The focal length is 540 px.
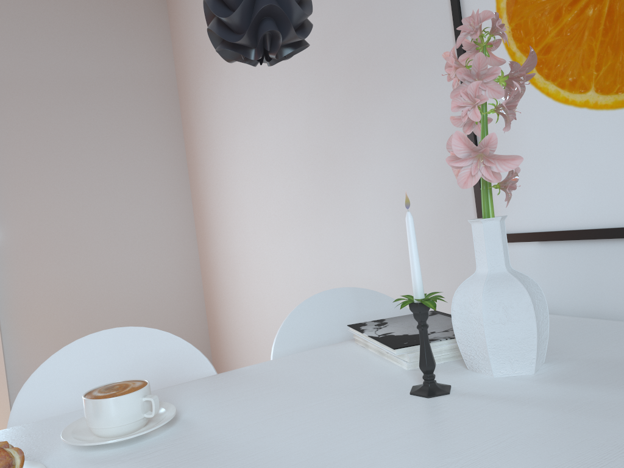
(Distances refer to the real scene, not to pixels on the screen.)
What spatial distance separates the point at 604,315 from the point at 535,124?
43 cm

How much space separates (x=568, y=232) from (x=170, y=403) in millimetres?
874

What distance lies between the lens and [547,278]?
4.01 feet

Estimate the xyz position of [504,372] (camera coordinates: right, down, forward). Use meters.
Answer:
(0.31, 0.22, 0.81)

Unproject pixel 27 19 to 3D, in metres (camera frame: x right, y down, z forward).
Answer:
(-1.47, -1.14, 2.96)

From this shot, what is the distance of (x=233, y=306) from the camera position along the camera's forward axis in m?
2.95

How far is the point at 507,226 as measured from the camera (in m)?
1.29

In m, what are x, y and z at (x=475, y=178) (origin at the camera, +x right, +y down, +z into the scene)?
(0.27, -0.07, 0.80)

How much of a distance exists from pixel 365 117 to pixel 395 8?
13.3 inches

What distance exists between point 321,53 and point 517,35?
2.74 ft

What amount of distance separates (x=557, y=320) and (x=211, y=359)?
2549 millimetres

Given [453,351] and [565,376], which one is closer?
[565,376]

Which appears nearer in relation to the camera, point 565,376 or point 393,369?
point 565,376

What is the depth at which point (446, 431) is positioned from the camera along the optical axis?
0.65 meters

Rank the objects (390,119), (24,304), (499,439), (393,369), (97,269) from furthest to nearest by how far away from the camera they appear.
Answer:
(97,269) > (24,304) > (390,119) > (393,369) > (499,439)

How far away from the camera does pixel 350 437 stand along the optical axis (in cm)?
66

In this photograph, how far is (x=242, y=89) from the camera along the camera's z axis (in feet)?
8.30

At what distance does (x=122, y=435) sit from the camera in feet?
2.46

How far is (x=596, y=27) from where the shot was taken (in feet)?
3.46

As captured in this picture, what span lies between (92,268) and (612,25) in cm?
275

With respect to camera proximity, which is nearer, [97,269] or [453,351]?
[453,351]

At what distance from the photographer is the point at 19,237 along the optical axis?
2888mm

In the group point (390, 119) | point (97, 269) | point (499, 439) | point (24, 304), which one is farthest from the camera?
point (97, 269)
